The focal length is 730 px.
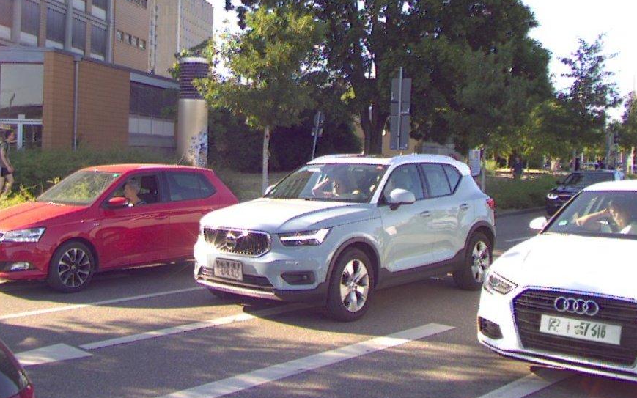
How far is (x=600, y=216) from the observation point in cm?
739

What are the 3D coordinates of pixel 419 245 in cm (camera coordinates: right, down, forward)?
(107, 49, 829)

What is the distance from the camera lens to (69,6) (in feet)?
162

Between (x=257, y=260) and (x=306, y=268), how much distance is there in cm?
47

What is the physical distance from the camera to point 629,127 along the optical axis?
5157 cm

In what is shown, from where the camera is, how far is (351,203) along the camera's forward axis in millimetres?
7563

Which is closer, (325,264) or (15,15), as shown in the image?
(325,264)

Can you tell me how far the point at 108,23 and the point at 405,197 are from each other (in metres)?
53.0

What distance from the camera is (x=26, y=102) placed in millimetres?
28629

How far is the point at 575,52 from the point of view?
35.2m

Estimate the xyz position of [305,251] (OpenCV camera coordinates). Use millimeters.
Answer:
(-136, 477, 6955)

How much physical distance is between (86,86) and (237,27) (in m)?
15.1

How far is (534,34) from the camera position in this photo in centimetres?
3877

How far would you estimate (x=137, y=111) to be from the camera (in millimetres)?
33269

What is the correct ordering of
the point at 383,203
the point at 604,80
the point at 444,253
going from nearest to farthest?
the point at 383,203
the point at 444,253
the point at 604,80

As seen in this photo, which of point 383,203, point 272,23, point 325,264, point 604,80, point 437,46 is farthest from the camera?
point 604,80

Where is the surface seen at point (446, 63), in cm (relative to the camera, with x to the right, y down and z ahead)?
(569, -597, 3428)

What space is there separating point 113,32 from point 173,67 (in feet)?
111

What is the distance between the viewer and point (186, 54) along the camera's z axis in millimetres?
21854

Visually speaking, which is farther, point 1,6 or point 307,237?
point 1,6

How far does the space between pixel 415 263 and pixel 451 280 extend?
1.75 m

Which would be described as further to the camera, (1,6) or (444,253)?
(1,6)

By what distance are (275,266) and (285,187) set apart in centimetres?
191
